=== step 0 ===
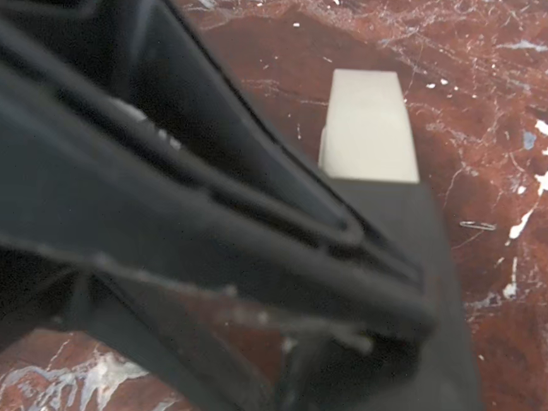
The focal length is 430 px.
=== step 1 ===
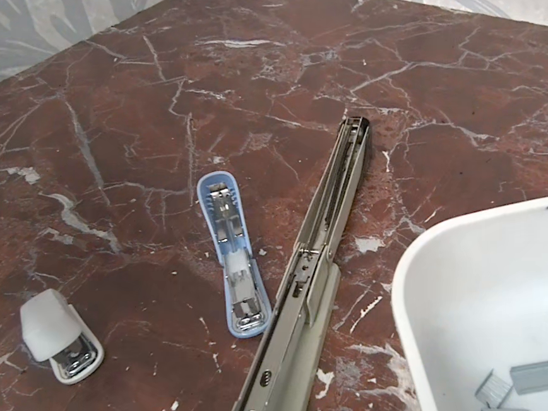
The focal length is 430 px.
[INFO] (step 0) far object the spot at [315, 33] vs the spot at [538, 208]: the spot at [315, 33]
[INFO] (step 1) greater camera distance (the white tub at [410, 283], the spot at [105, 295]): the spot at [105, 295]
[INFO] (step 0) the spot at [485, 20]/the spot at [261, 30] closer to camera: the spot at [485, 20]
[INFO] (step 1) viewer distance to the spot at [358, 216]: 0.323 metres
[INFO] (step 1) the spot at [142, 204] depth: 0.388 metres
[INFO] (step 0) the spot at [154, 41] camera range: 0.080 metres
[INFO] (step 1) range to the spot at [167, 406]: 0.249 metres
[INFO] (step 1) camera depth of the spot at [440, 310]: 0.229 metres
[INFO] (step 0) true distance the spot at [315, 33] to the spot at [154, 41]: 0.169 metres
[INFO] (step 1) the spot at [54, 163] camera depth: 0.463 metres
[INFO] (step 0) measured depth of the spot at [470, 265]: 0.141 metres
